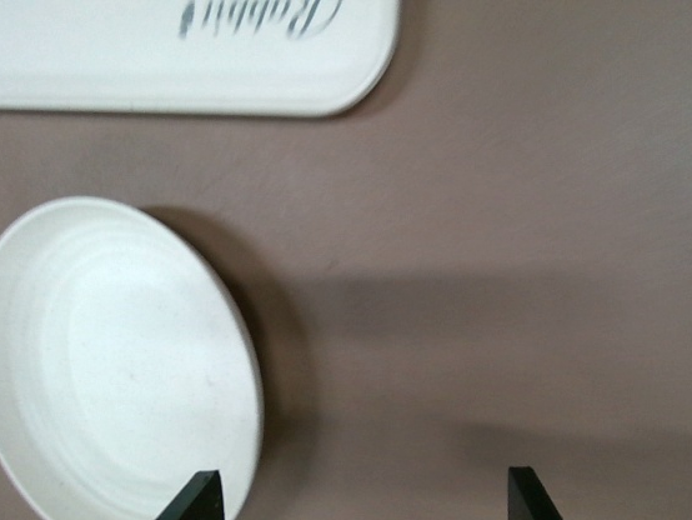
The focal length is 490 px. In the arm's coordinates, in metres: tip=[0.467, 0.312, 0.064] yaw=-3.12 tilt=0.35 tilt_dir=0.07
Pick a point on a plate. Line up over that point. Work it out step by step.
Plate: at (129, 384)
Going straight down, the gripper lands at: (421, 412)
Error right in the picture ≈ -0.173 m
Error up in the picture ≈ 0.000 m
Picture right, in the arm's axes = (cos(yaw), sin(yaw)) = (cos(-3.12), sin(-3.12)) = (-1.000, -0.022)
Picture up, in the arm's axes = (-sin(yaw), cos(yaw)) = (0.022, -1.000)
Move = error right × picture right + error up × picture up = -0.173 × (-1.000, -0.022) + 0.000 × (0.022, -1.000) = (0.173, 0.004) m
New position = tip + move = (0.467, 0.312) + (0.173, 0.004) = (0.640, 0.316) m
Length of the move = √(0.173² + 0.004²) = 0.173 m
Lined up already (within 0.02 m)? 0.173 ≥ 0.02, so no
